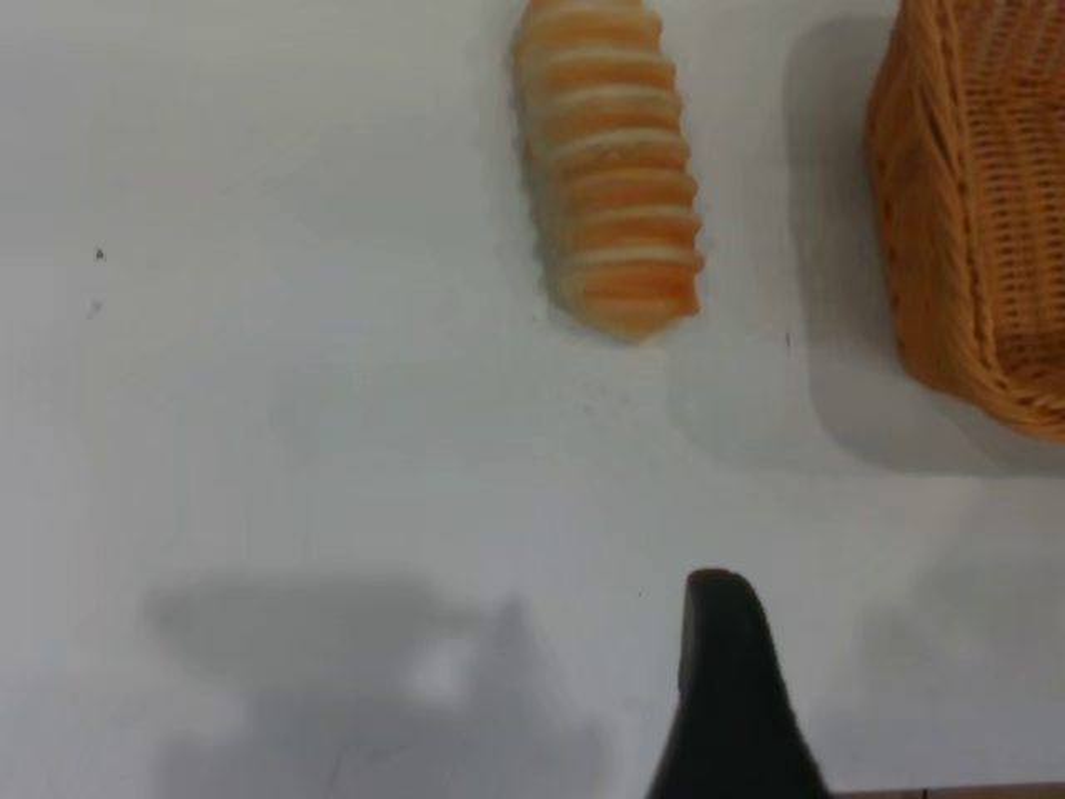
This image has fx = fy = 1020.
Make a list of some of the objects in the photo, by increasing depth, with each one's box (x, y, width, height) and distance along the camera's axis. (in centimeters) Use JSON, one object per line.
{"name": "brown wicker basket", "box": [867, 0, 198, 441], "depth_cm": 35.2}
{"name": "bread loaf", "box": [513, 0, 191, 341], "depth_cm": 38.8}

